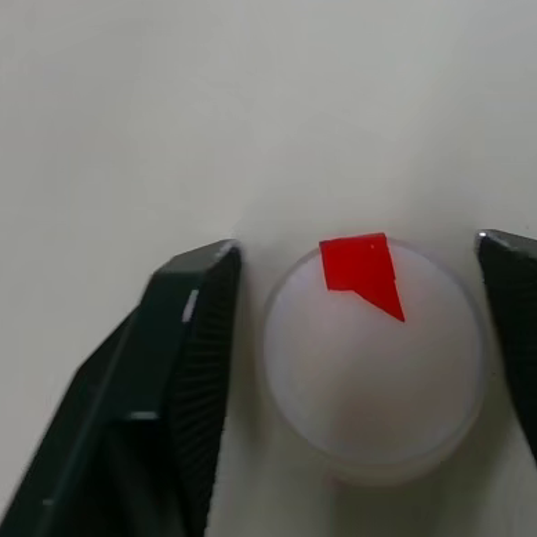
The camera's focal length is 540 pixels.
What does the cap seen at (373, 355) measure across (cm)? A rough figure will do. Maybe 4 cm.
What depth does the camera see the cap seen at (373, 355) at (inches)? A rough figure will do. Maybe 3 in.
